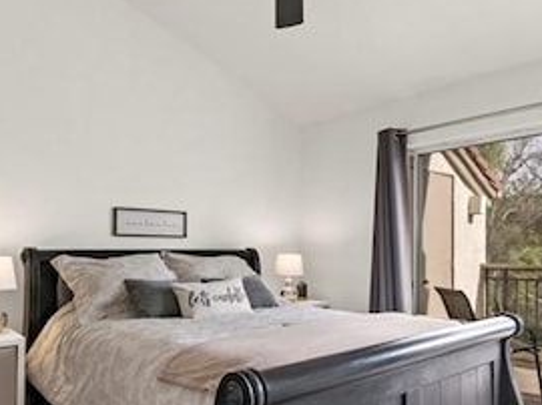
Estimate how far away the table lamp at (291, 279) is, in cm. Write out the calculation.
Opposite edges: (289, 252), (289, 301)
Real span ≈ 41.8 cm
Span in pixels = 301 - 252 = 49 px
Focal length ≈ 540 px
Distance = focal length · real span / span in pixels = 540 · 41.8 / 49 = 460.7 cm
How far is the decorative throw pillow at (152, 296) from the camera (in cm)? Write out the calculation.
Opposite edges: (126, 298), (177, 298)
Real span ≈ 29.6 cm
Span in pixels = 177 - 126 = 51 px
Distance = focal length · real span / span in pixels = 540 · 29.6 / 51 = 313.4 cm
